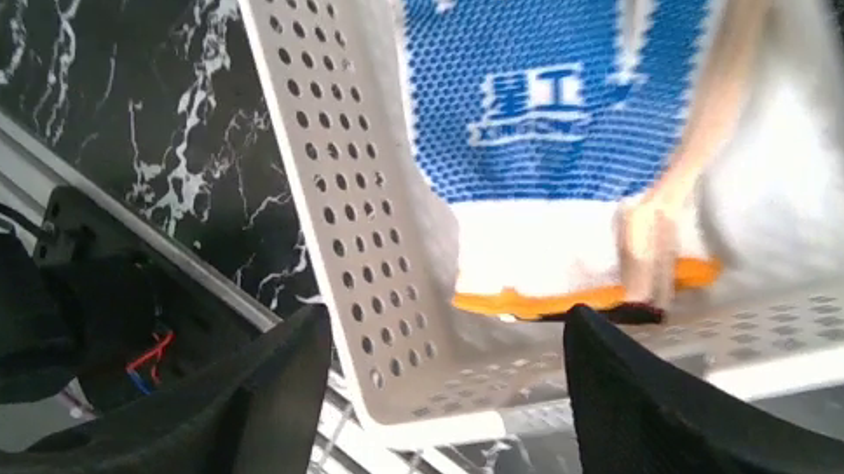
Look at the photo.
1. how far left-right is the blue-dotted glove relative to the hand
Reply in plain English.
It's 41 mm to the right.
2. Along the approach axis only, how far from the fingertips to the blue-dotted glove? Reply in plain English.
About 162 mm.
